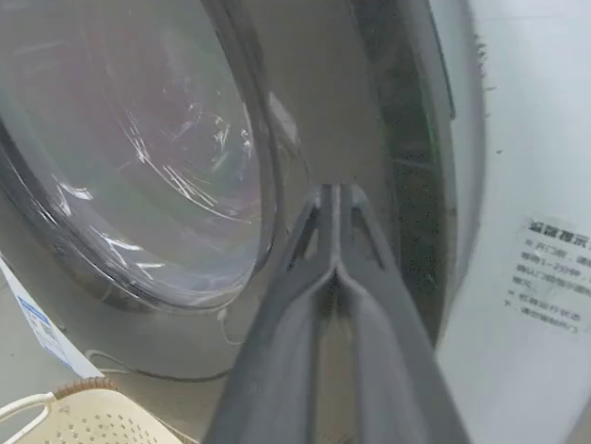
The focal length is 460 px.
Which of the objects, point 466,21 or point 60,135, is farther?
point 60,135

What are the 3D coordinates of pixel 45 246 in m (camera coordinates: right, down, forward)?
(-0.211, 0.020, 0.406)

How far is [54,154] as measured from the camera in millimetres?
394

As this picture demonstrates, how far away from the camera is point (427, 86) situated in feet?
0.383

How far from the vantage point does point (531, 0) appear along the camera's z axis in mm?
128

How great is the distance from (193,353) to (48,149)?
21.7cm

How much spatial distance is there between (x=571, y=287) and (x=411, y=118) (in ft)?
0.333

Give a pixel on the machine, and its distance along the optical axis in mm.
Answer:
(572, 73), 132 mm

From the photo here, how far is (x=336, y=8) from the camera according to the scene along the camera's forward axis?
119 millimetres

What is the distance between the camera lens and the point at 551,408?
0.208 m

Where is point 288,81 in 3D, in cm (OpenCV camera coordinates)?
(-0.2, -4.5, 14.6)

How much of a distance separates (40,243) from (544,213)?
0.392 m

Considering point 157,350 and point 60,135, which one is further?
point 60,135

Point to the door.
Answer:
[100, 73]

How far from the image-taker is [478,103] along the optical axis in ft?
0.497

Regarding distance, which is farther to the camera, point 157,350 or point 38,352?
point 38,352

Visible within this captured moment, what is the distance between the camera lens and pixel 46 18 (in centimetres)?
31.6

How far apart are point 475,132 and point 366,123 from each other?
50 mm

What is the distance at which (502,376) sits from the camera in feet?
0.703
